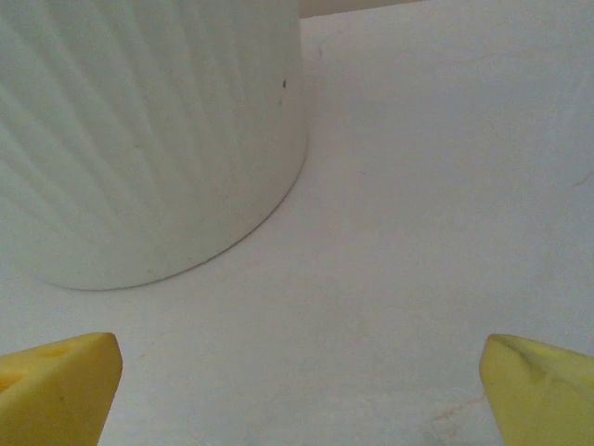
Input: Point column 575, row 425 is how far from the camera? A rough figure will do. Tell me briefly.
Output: About 6 centimetres from the camera.
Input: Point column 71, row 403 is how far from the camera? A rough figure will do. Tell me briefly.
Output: About 8 centimetres from the camera.
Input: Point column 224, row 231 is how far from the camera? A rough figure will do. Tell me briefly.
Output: About 19 centimetres from the camera.
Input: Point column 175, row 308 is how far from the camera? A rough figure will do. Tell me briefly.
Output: About 18 centimetres from the camera.
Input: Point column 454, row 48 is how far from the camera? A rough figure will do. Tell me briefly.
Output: About 29 centimetres from the camera.
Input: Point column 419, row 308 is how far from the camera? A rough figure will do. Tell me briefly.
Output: About 16 centimetres from the camera.
